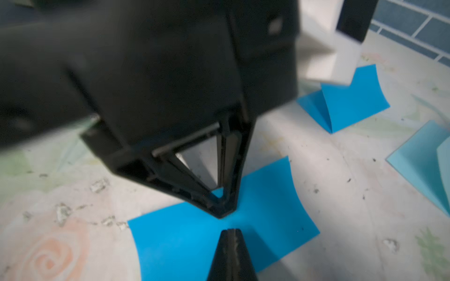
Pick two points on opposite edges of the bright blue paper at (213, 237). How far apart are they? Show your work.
True span ≈ 12.0 cm
Opposite edges: (140, 267), (300, 202)
Span in pixels = √((300 − 140)² + (267 − 202)²) = 173 px
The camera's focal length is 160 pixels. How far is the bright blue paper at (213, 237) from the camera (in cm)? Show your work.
Depth = focal length × true span ÷ span in pixels = 160 × 12.0 ÷ 173 = 11.1 cm
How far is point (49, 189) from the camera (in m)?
0.116
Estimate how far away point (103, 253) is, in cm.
9.9
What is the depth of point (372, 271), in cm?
10.9
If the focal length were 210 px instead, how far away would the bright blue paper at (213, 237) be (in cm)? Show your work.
Depth = focal length × true span ÷ span in pixels = 210 × 12.0 ÷ 173 = 14.6 cm
